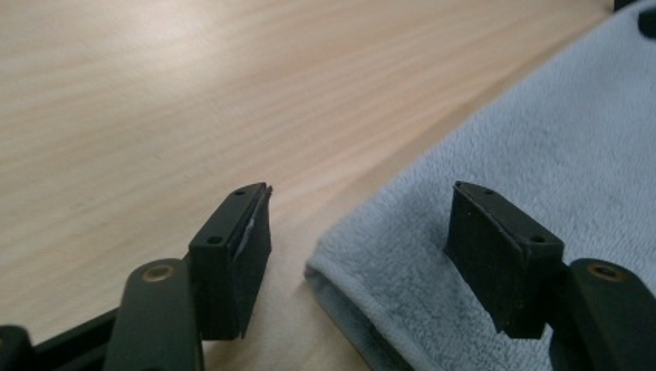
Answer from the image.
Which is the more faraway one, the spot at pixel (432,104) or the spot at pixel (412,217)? spot at pixel (432,104)
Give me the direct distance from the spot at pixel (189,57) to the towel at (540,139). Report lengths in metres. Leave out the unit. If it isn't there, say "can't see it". 0.172
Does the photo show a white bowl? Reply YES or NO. NO
